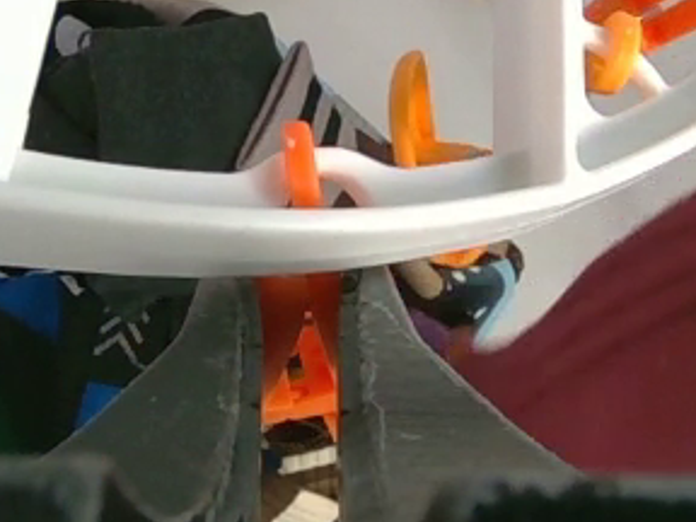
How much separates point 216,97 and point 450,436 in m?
0.315

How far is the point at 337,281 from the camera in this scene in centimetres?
12.9

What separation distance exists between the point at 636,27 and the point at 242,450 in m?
0.105

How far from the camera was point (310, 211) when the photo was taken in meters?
0.124

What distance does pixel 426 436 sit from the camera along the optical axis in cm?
8.4

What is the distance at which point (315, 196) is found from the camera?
0.415ft

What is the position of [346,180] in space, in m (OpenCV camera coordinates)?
(0.000, -0.010, 0.132)

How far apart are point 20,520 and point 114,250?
87 millimetres

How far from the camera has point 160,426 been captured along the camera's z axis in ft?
0.284

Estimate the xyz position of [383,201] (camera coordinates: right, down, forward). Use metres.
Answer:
(0.004, -0.008, 0.131)

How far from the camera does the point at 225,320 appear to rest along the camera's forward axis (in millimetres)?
115

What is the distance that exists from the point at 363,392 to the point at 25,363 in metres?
0.335

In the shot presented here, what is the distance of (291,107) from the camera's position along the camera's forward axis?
0.406 meters

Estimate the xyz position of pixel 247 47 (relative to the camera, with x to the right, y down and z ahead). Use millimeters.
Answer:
(-39, -83, 397)

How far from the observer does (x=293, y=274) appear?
0.127 m

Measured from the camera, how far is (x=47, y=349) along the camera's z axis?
396mm
